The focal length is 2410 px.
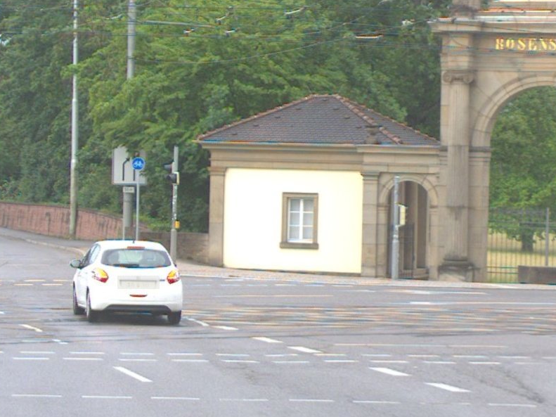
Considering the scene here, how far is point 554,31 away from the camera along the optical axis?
7238 centimetres

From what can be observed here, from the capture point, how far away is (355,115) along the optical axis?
78464 mm

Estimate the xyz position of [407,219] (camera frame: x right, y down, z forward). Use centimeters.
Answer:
(400, 35, 7462)

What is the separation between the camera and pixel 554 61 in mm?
72674

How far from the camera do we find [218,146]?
254 feet

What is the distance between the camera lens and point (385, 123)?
77.3 m

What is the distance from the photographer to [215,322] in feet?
150

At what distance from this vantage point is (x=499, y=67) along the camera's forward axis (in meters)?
73.2

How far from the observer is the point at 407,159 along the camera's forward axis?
2924 inches

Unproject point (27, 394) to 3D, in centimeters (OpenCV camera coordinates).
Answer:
(-268, 197, 2570)

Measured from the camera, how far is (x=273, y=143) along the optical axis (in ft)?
253

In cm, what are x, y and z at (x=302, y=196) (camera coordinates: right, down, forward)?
(79, -38, 7724)
